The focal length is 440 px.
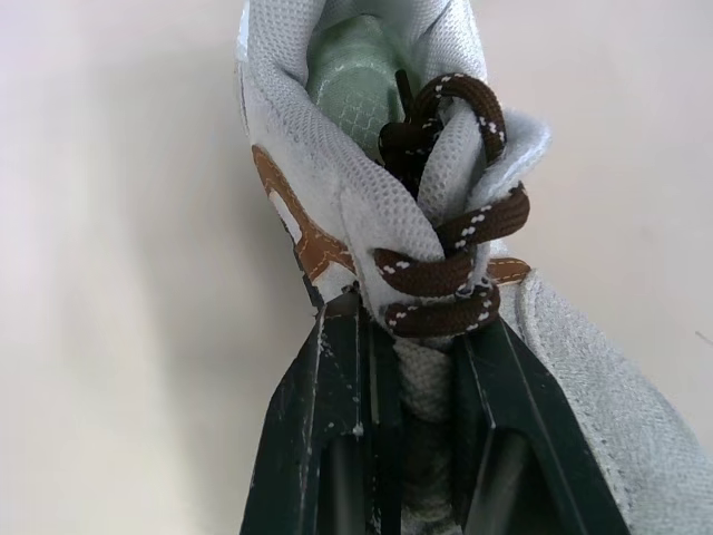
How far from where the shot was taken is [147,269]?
0.139 meters

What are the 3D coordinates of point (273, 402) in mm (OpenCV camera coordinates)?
(-12, 20, 62)

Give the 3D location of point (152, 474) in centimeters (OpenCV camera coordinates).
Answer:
(-5.8, 5.9, 12.1)

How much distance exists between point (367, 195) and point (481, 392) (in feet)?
0.109

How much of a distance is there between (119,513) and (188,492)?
0.77 inches

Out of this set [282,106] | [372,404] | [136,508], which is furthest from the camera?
[136,508]

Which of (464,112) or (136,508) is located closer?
(464,112)

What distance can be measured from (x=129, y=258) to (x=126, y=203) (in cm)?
1.9

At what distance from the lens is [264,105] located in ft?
0.289

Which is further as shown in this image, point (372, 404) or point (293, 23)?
point (293, 23)

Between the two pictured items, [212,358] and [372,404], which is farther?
[212,358]

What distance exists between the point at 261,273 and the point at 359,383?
83 millimetres

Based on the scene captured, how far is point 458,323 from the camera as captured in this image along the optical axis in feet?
0.219

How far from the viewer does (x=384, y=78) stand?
0.116 meters

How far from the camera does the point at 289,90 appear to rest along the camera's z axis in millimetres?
89

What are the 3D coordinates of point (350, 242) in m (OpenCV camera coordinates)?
(-0.001, -0.004, 0.073)

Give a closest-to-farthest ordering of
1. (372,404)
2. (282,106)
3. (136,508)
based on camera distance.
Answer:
(372,404), (282,106), (136,508)

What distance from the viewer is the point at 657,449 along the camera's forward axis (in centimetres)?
6.9

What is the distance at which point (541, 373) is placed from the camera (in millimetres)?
65

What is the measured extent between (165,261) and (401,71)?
0.092 m

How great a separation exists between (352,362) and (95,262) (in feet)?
0.378

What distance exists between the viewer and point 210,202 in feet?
0.470

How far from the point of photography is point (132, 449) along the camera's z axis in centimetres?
12.3
